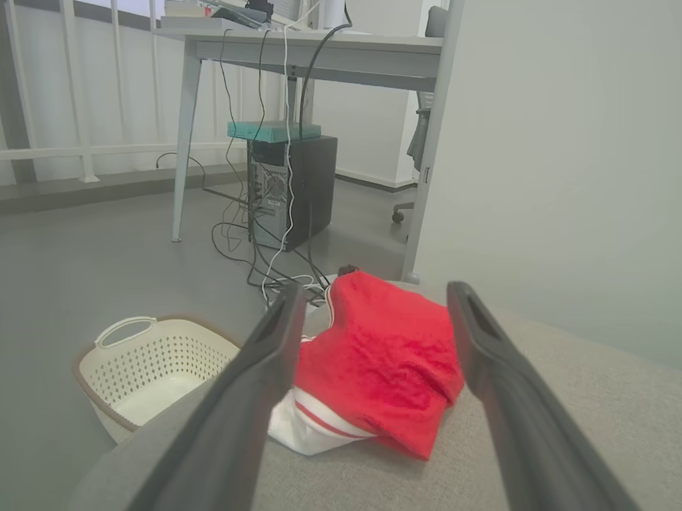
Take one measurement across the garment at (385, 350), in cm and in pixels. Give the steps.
Actual span: about 14.1 cm
Edges: (347, 444), (410, 290)
Span in the image = sqrt((410 - 347)^2 + (444 - 290)^2) = 166 px
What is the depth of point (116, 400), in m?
0.66
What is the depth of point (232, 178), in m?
2.57
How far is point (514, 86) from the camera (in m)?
0.66
